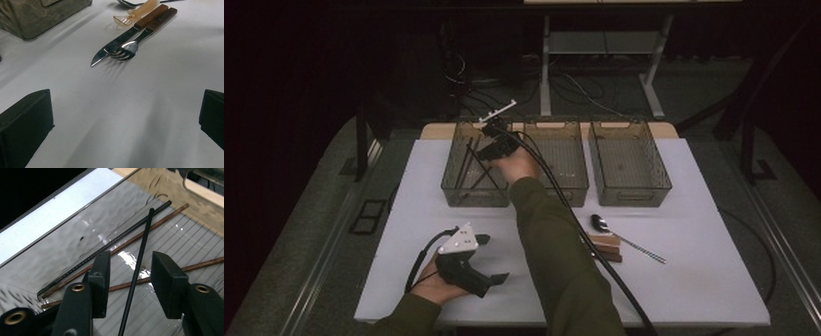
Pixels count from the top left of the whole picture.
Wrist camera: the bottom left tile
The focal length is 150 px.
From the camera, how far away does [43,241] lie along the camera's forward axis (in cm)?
16.0

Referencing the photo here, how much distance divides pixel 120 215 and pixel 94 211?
52 mm

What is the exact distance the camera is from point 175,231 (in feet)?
0.725

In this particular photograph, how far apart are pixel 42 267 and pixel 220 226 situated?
0.241 meters

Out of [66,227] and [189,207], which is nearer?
[66,227]

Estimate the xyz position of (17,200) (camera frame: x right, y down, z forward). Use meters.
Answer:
(-0.201, -0.109, 0.325)

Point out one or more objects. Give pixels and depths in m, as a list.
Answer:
- black chopstick [142,250]: 0.196 m

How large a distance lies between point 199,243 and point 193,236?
0.042ft

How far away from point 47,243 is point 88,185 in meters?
0.179

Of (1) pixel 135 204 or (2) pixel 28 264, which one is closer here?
(2) pixel 28 264

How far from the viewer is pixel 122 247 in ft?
0.715

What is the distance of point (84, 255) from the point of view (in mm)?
223

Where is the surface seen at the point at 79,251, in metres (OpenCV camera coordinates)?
(-0.045, -0.001, 0.211)

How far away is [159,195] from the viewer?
25.6cm

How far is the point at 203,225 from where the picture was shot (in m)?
0.219

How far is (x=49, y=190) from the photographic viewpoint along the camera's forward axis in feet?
1.132

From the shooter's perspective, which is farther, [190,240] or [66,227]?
[190,240]

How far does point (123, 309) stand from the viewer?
0.182 meters
